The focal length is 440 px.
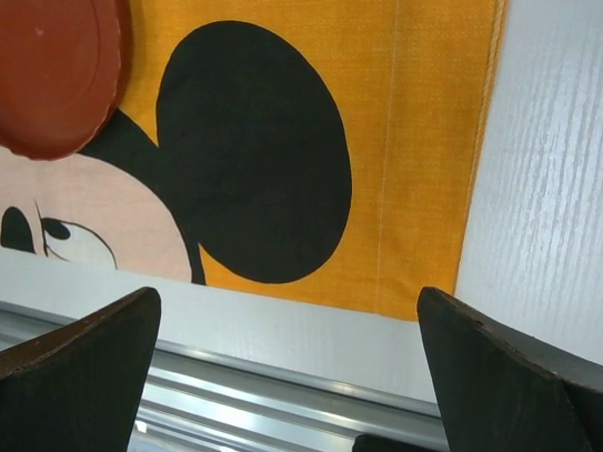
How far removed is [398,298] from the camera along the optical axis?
0.270 metres

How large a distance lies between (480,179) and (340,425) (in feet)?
0.677

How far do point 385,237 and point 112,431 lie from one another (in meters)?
0.186

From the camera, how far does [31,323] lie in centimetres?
41.3

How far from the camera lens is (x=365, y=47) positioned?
231 millimetres

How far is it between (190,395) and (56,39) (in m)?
0.290

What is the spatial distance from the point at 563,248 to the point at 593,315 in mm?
43

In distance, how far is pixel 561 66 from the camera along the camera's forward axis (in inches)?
8.18

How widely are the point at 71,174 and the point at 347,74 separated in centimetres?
22.5

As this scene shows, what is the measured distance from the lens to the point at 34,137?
1.064 ft

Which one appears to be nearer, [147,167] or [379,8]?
[379,8]

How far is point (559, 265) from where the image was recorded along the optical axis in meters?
0.236

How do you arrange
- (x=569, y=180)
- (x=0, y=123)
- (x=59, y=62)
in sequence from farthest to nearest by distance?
(x=0, y=123)
(x=59, y=62)
(x=569, y=180)

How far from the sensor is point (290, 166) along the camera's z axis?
10.49 inches

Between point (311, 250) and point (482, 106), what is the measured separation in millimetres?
129

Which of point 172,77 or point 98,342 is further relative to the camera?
point 172,77

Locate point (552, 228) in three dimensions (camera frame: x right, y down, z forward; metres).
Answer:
(0.134, 0.001, 0.231)

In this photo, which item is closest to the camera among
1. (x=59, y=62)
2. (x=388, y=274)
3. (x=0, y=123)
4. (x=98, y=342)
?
(x=98, y=342)

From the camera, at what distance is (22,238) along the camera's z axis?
37.2 centimetres

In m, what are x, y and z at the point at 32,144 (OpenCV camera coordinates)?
(-0.201, -0.061, 0.323)

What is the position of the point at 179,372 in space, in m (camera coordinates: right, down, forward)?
(-0.103, 0.124, 0.363)

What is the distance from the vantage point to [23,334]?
0.419 meters

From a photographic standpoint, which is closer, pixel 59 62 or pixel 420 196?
pixel 420 196
